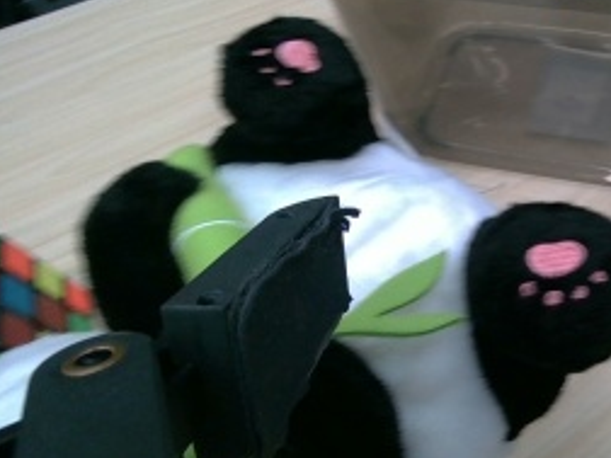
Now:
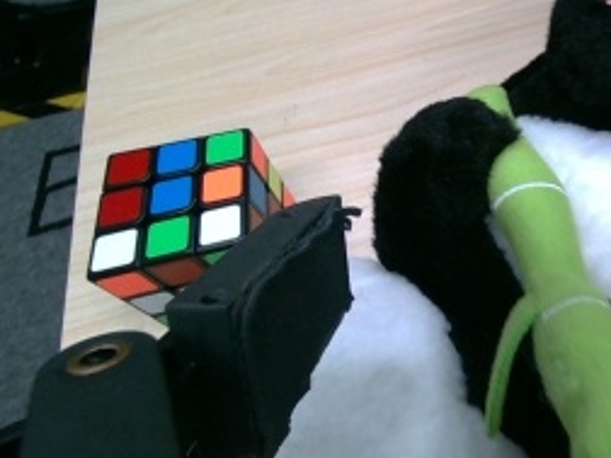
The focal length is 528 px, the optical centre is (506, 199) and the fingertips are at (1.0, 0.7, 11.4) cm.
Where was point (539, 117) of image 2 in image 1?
[239, 163]
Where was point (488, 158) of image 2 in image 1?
[167, 210]
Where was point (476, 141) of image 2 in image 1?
[155, 200]
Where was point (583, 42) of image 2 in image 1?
[238, 91]
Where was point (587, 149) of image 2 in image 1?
[282, 181]
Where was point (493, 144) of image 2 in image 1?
[171, 196]
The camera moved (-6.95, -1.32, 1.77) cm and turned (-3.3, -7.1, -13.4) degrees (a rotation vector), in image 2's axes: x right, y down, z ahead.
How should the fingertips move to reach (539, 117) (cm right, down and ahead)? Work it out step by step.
In image 1: (239, 163)
Lens distortion: small
Corrected for the turn = (239, 163) rotated by (3.3, 7.1, 13.4) degrees = (332, 84)
Shift in x = 332 - 539 = -207 px
Pixels from centre = 332 - 506 = -174 px
Depth = (focal length * move right - pixels from centre * move ahead) / shift = (528 * (-6.95) - (-174) * 1.77) / (-207) = (-3669.6 - (-307.98)) / (-207) = -3361.62 / (-207) = 16.2 cm
Right of the camera = (x - centre x) * depth / focal length = (539 - 506) * 16.2 / 528 = 1.0 cm
Down from the camera = (y - centre y) * depth / focal length = (117 - 199) * 16.2 / 528 = -2.5 cm
From the fingertips = (right, down, depth) - fingertips = (1.0, -2.5, 16.2) - (1.0, 0.7, 11.4) = (0.0, -3.2, 4.8) cm
Between the fingers? no
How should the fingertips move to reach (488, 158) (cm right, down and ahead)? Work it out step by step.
In image 1: (167, 210)
Lens distortion: small
Corrected for the turn = (167, 210) rotated by (3.3, 7.1, 13.4) degrees = (261, 113)
Shift in x = 261 - 488 = -227 px
Pixels from centre = 261 - 506 = -245 px
Depth = (focal length * move right - pixels from centre * move ahead) / shift = (528 * (-6.95) - (-245) * 1.77) / (-227) = (-3669.6 - (-433.65)) / (-227) = -3235.95 / (-227) = 14.3 cm
Right of the camera = (x - centre x) * depth / focal length = (488 - 506) * 14.3 / 528 = -0.5 cm
Down from the camera = (y - centre y) * depth / focal length = (158 - 199) * 14.3 / 528 = -1.1 cm
From the fingertips = (right, down, depth) - fingertips = (-0.5, -1.1, 14.3) - (1.0, 0.7, 11.4) = (-1.5, -1.8, 2.9) cm
Between the fingers? no
